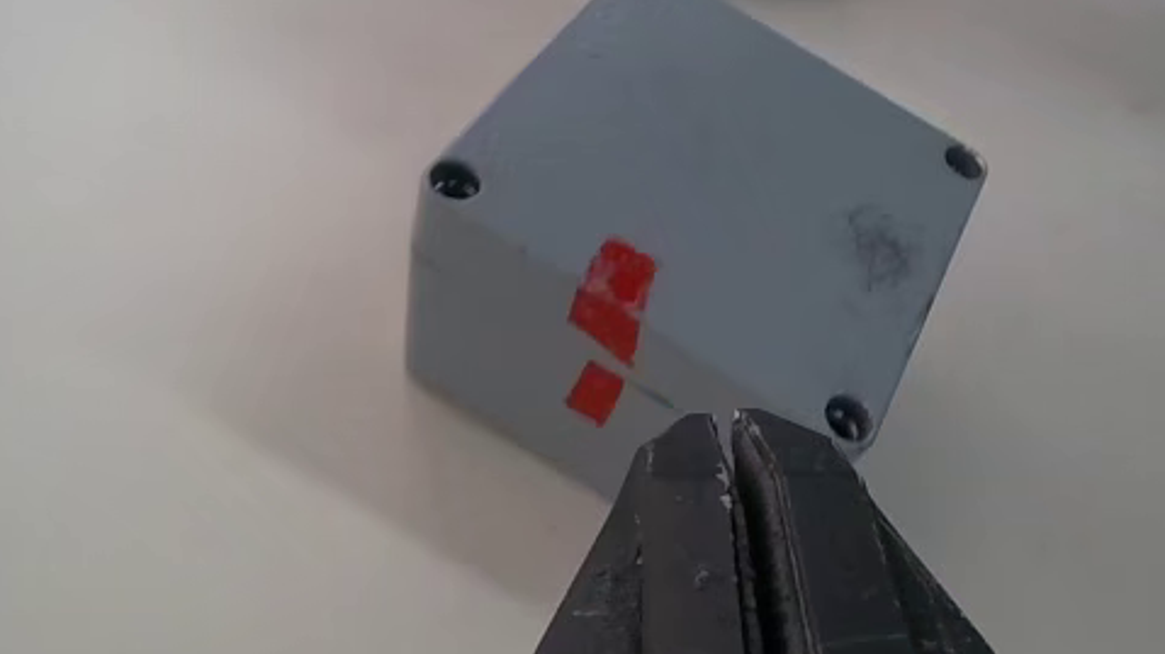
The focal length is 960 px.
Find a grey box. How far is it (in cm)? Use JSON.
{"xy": [679, 176], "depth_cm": 15.5}
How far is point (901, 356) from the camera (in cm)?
15.0
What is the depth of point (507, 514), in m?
0.176
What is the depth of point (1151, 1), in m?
0.321
